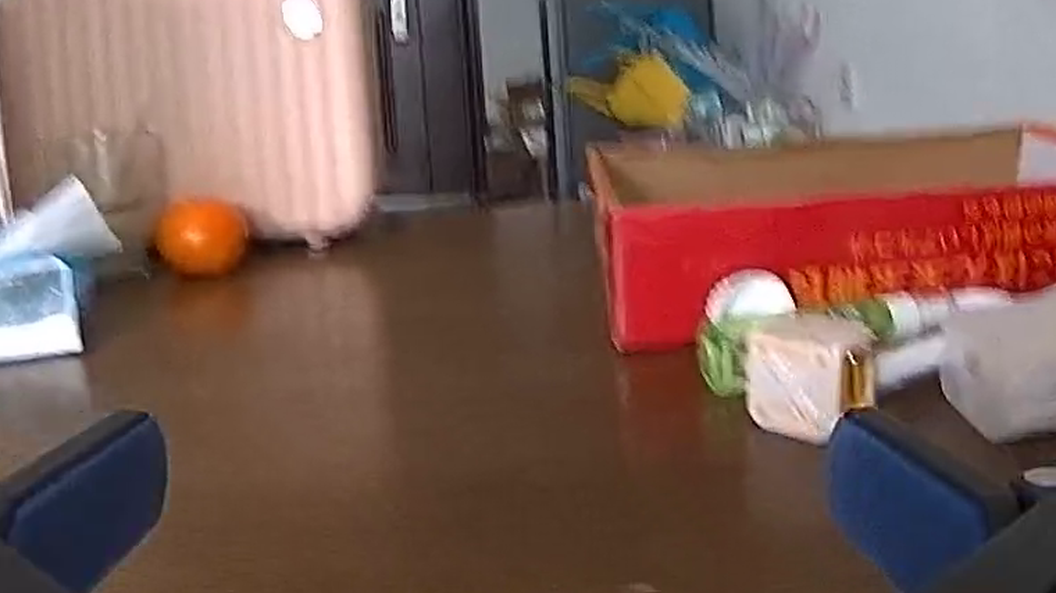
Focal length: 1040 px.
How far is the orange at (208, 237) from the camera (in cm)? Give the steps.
Real size ≈ 7.1 cm
Edges: (152, 237), (252, 237)
Size in pixels = 252 − 152 = 100 px
Distance from the camera = focal length × real size / size in pixels = 1040 × 7.1 / 100 = 73.8 cm
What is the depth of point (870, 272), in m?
0.484
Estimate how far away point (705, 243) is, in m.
0.484
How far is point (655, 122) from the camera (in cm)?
290.6
